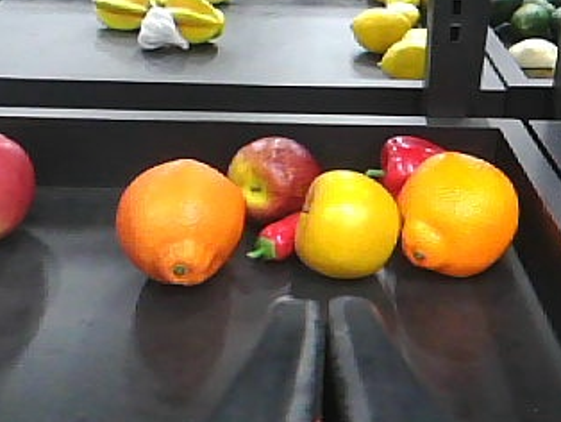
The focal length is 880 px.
Q: I need to know if the point at 117,320 is closer than 20 inches to the camera.
A. Yes B. No
A: B.
Q: Which sits closer to the camera, the point at 451,353 or the point at 86,197, in this frame?
A. the point at 451,353 B. the point at 86,197
A: A.
Q: Estimate the camera's range to the point at 483,372.
A. 4.9 inches B. 2.3 inches C. 10.7 inches D. 23.3 inches
A: D.
Q: Tell me which of the point at 270,362 and the point at 199,219 is more distant from the lens.
A. the point at 199,219 B. the point at 270,362
A: A.
Q: is the point at 90,77 further away than 20 inches from cam
A. No B. Yes
A: B.
Q: Please determine how far apart the point at 270,362 and the point at 117,320 are.
A. 14.7 inches B. 22.0 inches
A: B.
Q: Distance from the point at 86,197 to the point at 451,353?
A. 137.3 inches B. 65.8 inches C. 15.1 inches D. 31.5 inches
A: C.
